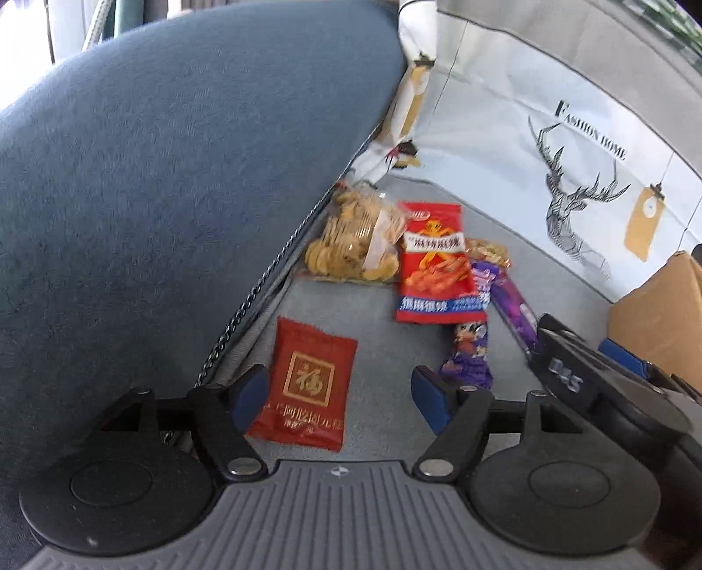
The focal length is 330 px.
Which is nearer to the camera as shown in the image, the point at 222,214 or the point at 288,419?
the point at 222,214

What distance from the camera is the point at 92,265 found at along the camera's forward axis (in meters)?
0.072

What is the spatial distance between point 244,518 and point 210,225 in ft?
0.341

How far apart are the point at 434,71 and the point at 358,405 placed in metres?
0.425

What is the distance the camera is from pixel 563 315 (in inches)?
10.74

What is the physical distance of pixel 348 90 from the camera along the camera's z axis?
0.669 ft

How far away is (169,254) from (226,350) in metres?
0.092

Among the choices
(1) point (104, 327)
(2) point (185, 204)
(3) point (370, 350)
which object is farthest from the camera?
(3) point (370, 350)

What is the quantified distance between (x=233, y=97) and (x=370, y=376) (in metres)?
0.179

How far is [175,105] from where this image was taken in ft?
0.308

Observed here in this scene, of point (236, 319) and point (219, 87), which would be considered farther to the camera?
point (236, 319)

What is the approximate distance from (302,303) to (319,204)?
0.263 feet

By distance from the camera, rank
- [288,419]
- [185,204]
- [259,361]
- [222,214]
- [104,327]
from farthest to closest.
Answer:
[259,361] > [288,419] > [222,214] > [185,204] > [104,327]

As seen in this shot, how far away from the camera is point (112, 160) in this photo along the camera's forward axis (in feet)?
0.242

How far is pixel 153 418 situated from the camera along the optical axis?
74 mm

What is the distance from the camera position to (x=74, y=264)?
66 millimetres

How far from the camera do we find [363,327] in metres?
0.228

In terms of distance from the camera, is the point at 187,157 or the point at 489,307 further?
the point at 489,307

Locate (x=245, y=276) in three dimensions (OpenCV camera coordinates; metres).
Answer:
(-0.051, -0.008, 0.168)

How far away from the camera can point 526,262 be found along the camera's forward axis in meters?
0.301

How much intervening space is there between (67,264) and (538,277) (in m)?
0.359

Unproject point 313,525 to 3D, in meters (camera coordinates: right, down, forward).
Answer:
(-0.005, 0.039, 0.045)

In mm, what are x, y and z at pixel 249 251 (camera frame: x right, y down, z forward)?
(-46, -21, 159)
